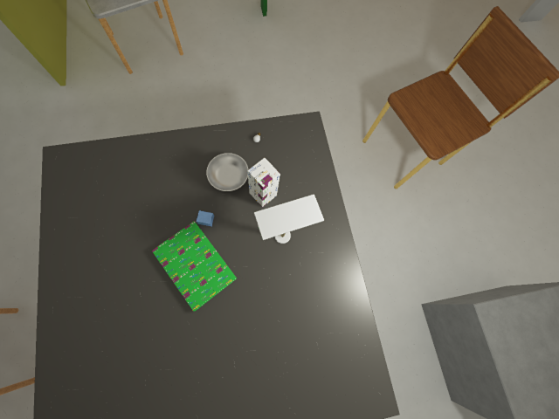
### Estimate how far from the lens the box at (263, 182) is.
0.922 m

### camera to point (416, 158) distance pls
2.074 m

### What is the distance between the camera and the bowl at (227, 172)?
1.135 m

### Can you tell how far the block at (205, 218) is from the camera?
1.045 m

